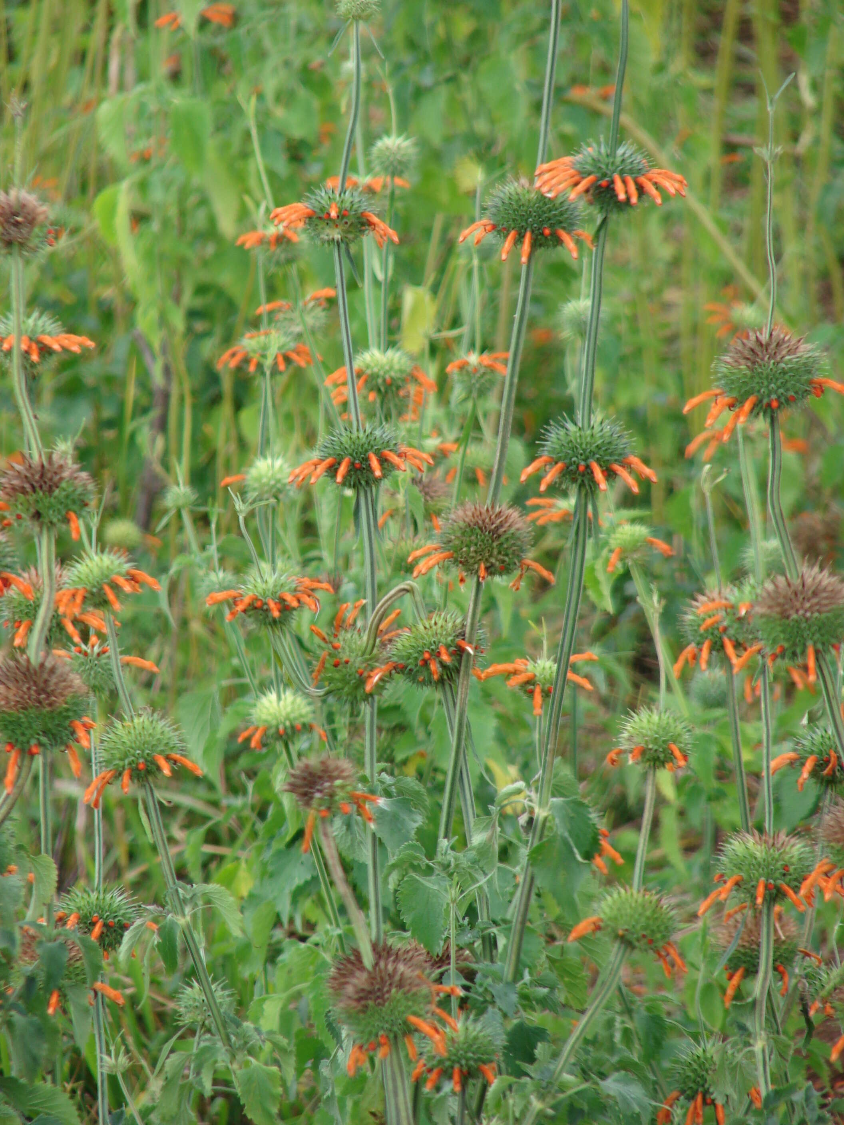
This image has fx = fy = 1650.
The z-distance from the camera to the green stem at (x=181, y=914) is 87 cm.
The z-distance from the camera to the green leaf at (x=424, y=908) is 81 cm.
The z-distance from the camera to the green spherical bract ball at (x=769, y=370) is 82 cm.
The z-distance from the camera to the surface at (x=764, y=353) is 82 cm.
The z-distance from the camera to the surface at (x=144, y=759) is 86 cm.
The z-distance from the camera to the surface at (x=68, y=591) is 88 cm.
